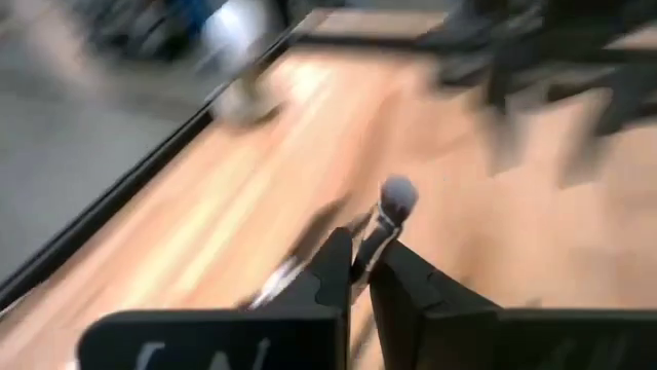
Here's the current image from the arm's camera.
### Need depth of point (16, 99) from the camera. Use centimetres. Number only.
250.8

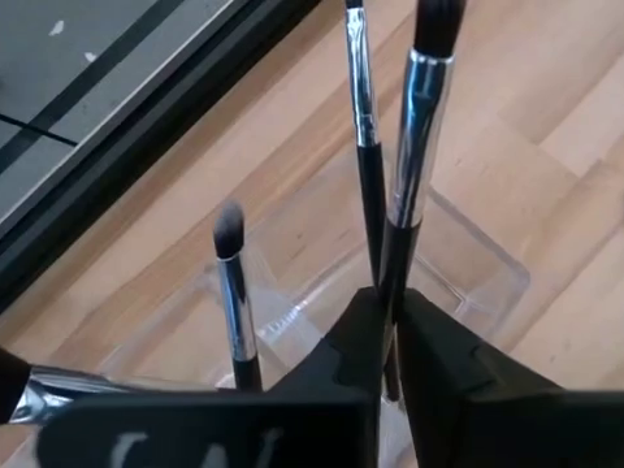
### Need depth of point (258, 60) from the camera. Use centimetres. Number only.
21.7

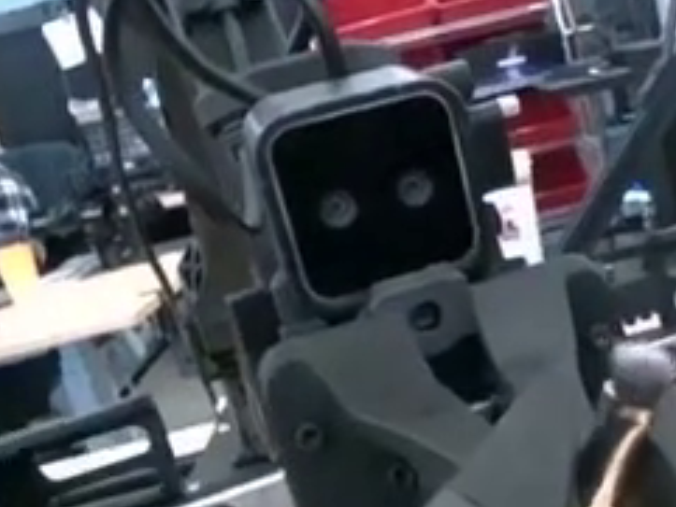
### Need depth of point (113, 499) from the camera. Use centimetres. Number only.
19.9

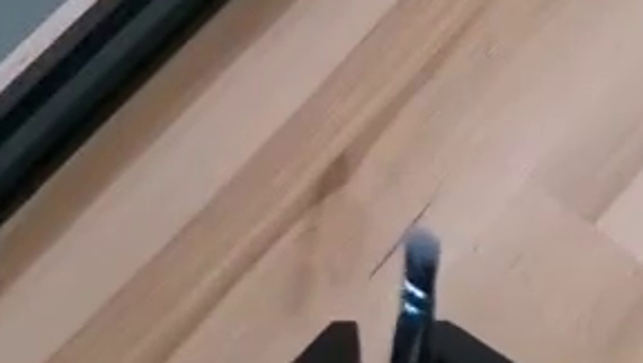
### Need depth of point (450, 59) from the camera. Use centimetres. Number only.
22.8

